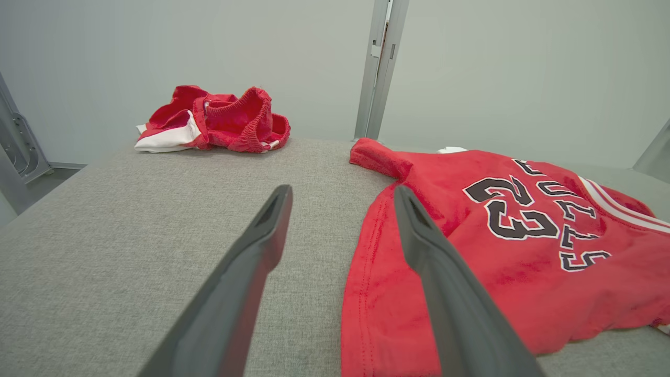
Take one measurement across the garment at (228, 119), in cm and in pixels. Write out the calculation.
Actual size ~ 19.1 cm
Edges: (150, 119), (286, 119)
Size in pixels = 286 - 150 = 136 px
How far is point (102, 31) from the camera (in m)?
0.576
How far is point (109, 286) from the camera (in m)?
0.179
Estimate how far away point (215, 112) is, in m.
0.324
